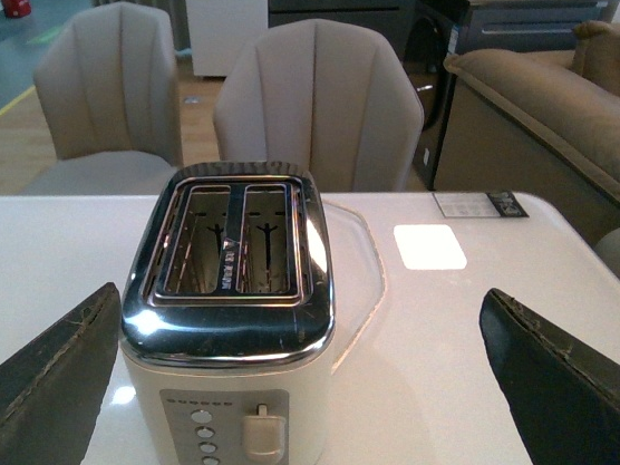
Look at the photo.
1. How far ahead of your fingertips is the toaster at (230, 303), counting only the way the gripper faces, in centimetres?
14.9
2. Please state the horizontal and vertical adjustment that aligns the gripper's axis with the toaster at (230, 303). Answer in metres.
left: 0.031, down: 0.139
